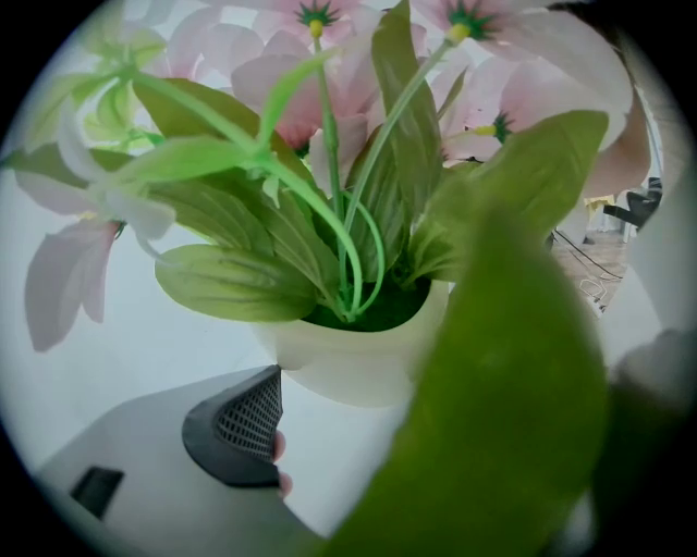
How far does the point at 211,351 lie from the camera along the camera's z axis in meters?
0.29

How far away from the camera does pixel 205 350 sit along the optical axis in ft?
0.95

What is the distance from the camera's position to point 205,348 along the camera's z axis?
29.1cm

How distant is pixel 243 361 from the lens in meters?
0.27
